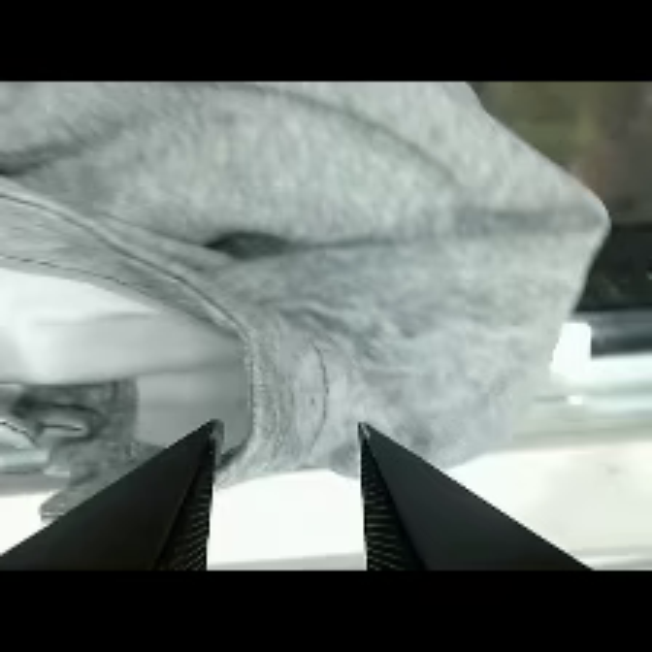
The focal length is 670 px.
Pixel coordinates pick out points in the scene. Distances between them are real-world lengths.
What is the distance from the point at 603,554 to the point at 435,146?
0.837 feet

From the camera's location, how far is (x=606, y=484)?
334 millimetres

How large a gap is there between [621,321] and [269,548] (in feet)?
0.674

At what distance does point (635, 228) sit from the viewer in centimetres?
27.1

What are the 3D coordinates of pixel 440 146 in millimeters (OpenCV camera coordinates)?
(50, -68, 211)

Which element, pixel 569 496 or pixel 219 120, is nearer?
pixel 219 120

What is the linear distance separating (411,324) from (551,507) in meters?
0.160

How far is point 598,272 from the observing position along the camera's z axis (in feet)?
0.920

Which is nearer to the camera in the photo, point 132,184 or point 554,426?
point 132,184

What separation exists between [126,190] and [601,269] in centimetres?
19.5

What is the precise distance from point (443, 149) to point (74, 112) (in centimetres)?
11.5

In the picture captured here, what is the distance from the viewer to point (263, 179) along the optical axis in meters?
0.217

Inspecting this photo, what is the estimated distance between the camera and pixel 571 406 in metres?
0.313

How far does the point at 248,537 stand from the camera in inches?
13.94

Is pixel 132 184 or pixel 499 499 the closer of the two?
pixel 132 184

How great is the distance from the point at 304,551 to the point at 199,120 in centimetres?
23.5

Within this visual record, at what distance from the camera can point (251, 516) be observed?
34.7 cm

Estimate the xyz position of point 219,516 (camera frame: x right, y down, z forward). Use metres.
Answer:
(-0.032, 0.081, 0.347)

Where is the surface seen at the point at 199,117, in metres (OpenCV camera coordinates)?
(-0.026, -0.076, 0.208)

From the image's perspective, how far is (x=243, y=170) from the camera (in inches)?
8.50

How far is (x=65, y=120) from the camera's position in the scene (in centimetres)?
20.7
